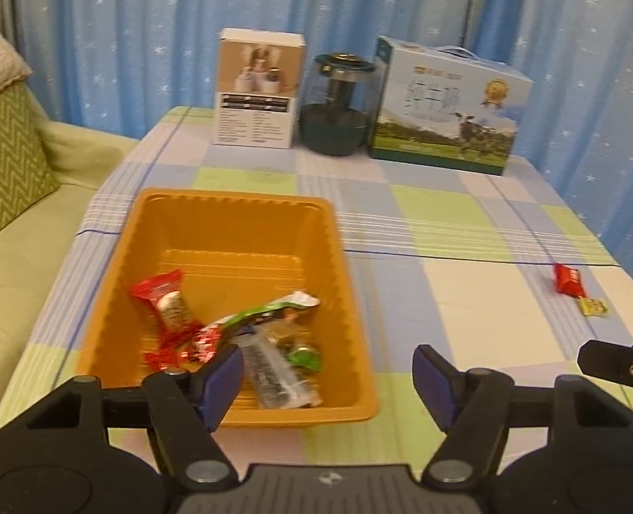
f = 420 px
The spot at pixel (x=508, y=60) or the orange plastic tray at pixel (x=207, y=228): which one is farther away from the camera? spot at pixel (x=508, y=60)
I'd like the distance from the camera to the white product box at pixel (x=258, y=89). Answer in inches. 24.7
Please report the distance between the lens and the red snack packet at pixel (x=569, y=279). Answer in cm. 48.4
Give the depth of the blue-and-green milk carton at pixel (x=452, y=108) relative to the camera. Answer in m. 0.666
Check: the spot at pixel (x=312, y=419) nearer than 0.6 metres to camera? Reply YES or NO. YES
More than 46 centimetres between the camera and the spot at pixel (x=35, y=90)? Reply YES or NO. YES
